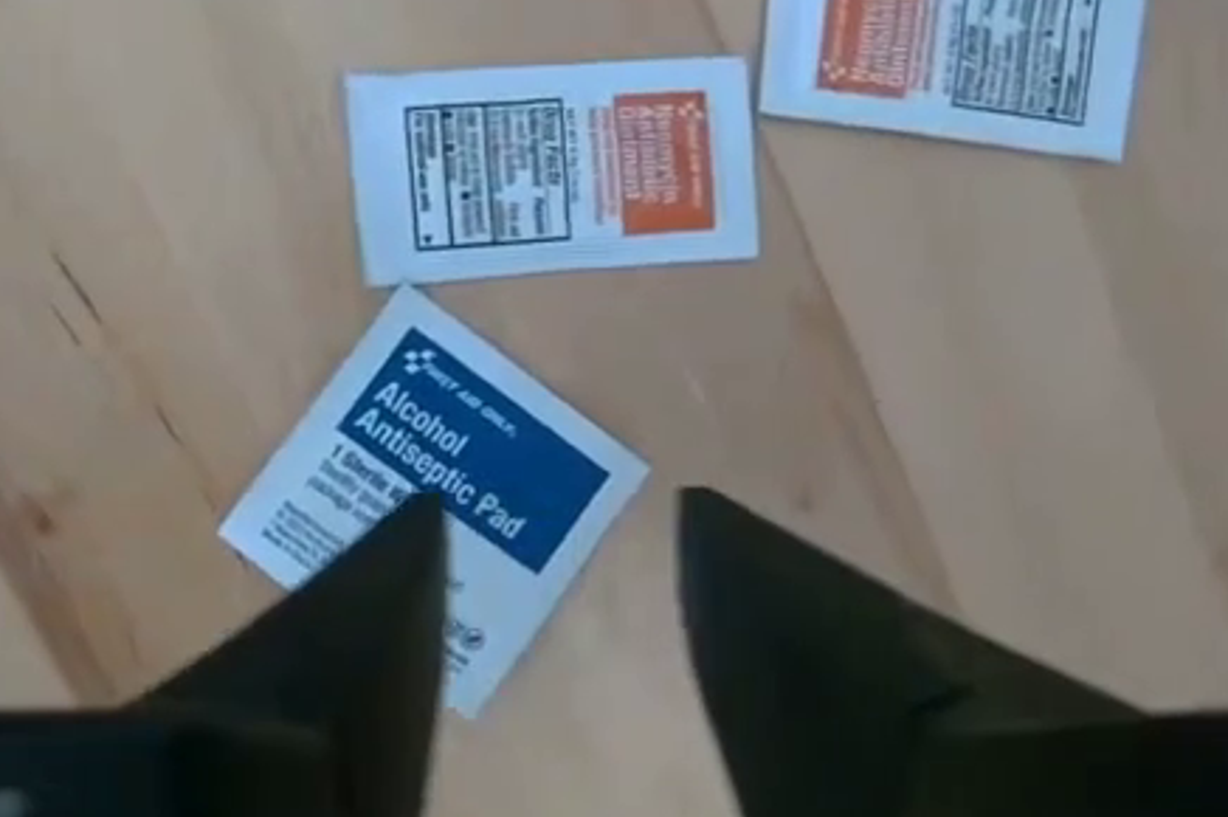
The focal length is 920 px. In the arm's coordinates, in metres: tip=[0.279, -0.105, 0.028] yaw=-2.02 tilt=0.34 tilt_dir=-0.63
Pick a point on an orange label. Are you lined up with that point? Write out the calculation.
Orange label: pixel (663, 181)
Spot straight below the gripper: (534, 493)
Gap right in the image ~ 0.020 m
Gap up in the image ~ 0.050 m
Image right, in the arm's axes = (cos(yaw), sin(yaw)) = (cos(-2.02), sin(-2.02)) = (-0.434, -0.901)
Image up, in the arm's axes = (-sin(yaw), cos(yaw)) = (0.901, -0.434)
Move = gap right * image right + gap up * image up = 0.020 * (-0.434, -0.901) + 0.050 * (0.901, -0.434) = (0.036, -0.040) m
New position = tip + move = (0.279, -0.105) + (0.036, -0.040) = (0.315, -0.145) m
Distance to move = sqrt(0.036**2 + (-0.040)**2) = 0.054 m
Lined up (within 0.02 m)? 0.054 >= 0.02, so no
